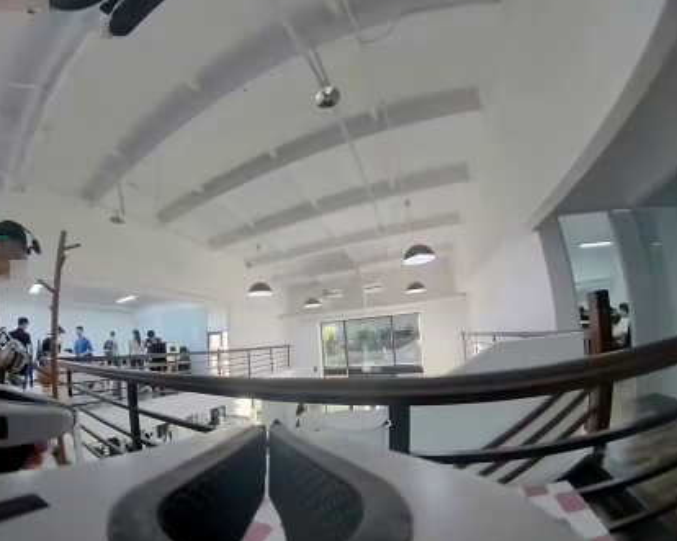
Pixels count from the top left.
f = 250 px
The z-distance from the camera to the spot at pixel (x=188, y=226) is 14.9 feet.
Straight-line distance, the spot at pixel (x=291, y=397) to the spot at pixel (x=430, y=205): 16.4 feet.
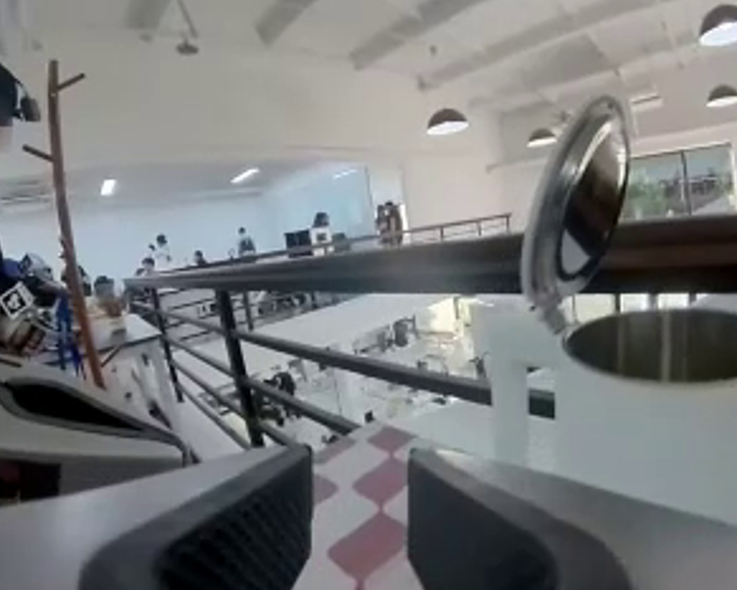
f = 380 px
The z-distance from the camera to the spot at pixel (x=102, y=87) is 10.2 feet.
Straight-line distance, the spot at pixel (x=302, y=21) to the spot at pixel (x=211, y=1): 3.7 feet.
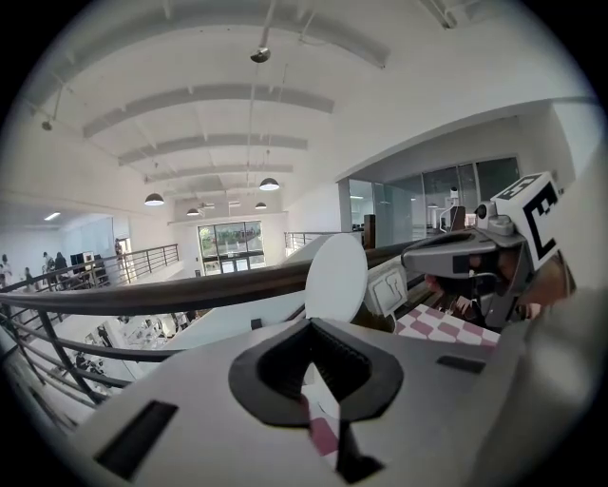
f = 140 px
The z-distance from the camera to the spot at pixel (x=257, y=309) is 6.1 feet.
Straight-line distance, the spot at pixel (x=350, y=173) to the spot at pixel (x=396, y=190): 6.5 feet.
